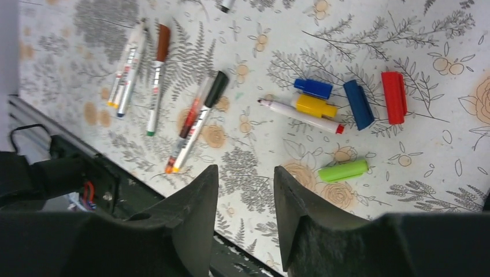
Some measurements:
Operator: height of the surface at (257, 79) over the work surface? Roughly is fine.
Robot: about 0.00 metres
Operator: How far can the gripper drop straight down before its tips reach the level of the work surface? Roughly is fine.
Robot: about 0.11 metres
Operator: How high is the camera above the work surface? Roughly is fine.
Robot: about 0.24 metres
